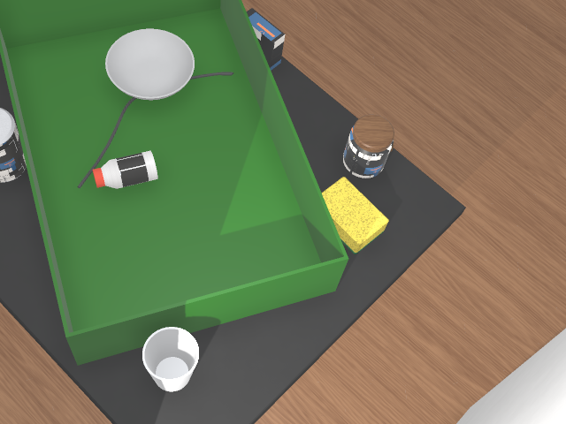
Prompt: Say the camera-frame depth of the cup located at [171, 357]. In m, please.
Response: The depth is 1.15 m.

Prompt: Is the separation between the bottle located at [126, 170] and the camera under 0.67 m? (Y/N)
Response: N

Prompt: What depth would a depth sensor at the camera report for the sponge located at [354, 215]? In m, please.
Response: The depth is 1.25 m.

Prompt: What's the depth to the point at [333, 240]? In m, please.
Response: The depth is 1.15 m.

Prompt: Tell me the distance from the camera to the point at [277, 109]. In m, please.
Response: I'd say 1.27 m.

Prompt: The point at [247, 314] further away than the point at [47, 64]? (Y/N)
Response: N

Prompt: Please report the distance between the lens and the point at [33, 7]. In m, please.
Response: It's about 1.32 m away.

